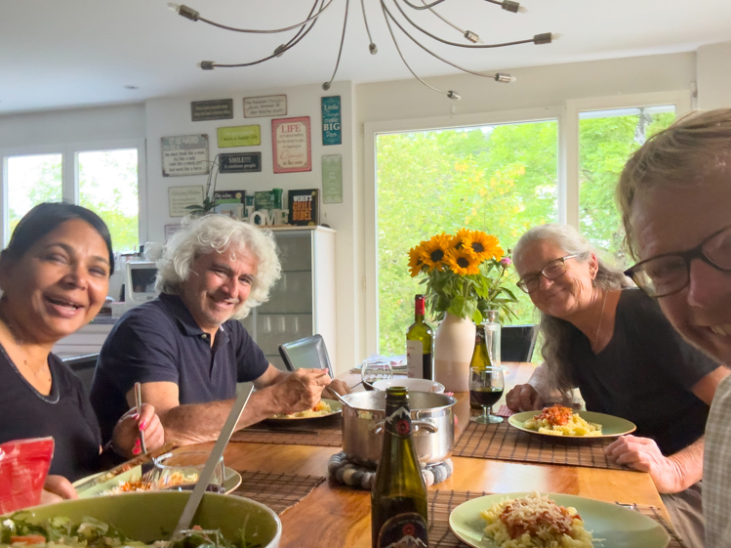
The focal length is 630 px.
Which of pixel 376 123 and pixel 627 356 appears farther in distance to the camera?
pixel 376 123

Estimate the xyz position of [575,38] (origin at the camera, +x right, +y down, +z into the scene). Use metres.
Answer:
(1.37, -1.54, 4.18)

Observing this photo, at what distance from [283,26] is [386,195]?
169 cm

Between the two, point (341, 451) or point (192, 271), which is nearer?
point (341, 451)

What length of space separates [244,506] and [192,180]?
16.6 ft

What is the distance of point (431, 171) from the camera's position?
519 centimetres

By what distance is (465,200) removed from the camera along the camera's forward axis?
509cm

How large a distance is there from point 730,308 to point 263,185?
4.72m

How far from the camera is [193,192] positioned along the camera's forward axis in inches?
215

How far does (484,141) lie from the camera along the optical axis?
500 centimetres

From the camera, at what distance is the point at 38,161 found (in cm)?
597

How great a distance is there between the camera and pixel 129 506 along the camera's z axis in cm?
73

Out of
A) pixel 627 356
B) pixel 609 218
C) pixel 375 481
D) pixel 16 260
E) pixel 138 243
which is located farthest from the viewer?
pixel 138 243

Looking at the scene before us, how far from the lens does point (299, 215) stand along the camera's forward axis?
5105mm

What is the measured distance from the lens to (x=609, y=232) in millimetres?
4675

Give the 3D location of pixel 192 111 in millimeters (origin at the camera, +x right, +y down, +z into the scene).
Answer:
(-1471, -1379, 5437)

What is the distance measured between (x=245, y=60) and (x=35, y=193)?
2.80m

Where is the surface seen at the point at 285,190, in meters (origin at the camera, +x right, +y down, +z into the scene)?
(-0.66, -0.68, 5.23)

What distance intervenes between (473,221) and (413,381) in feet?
12.1

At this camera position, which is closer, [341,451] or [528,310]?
[341,451]

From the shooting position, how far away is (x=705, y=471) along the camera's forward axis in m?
1.11

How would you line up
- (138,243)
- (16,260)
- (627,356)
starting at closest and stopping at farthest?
(16,260) → (627,356) → (138,243)

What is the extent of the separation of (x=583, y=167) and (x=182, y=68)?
3.05 metres
